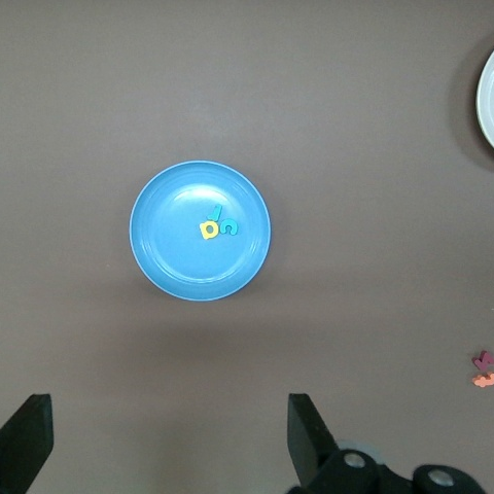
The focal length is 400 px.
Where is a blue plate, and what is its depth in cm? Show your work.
Pixel: (199, 221)
Endpoints: (130, 231), (270, 231)
Apparent span = 270 - 130 = 140 px
True span ≈ 19.6 cm
Distance from the camera = focal length · true span / apparent span = 400 · 19.6 / 140 = 56.0 cm
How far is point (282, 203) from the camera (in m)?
0.569
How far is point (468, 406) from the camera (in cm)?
59.5
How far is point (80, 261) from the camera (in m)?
0.594
